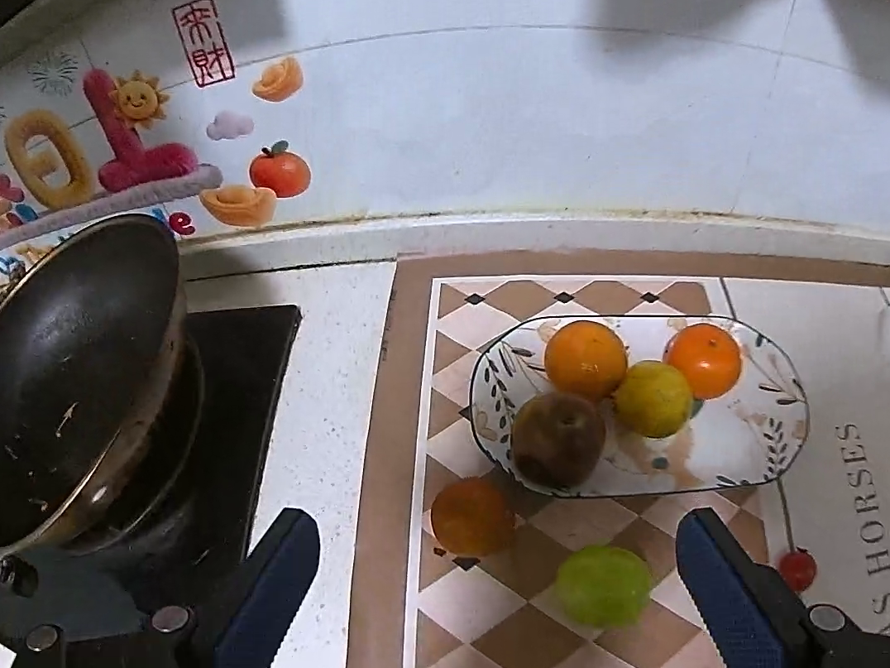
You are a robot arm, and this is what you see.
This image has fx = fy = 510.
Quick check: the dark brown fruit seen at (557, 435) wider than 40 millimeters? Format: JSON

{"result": true}

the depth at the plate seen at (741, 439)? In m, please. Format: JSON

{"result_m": 0.374}

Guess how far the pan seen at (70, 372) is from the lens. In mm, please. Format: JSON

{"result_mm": 363}

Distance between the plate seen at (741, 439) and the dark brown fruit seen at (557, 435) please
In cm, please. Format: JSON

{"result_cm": 16.7}

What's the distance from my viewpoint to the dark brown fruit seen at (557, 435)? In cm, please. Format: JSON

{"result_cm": 32.2}

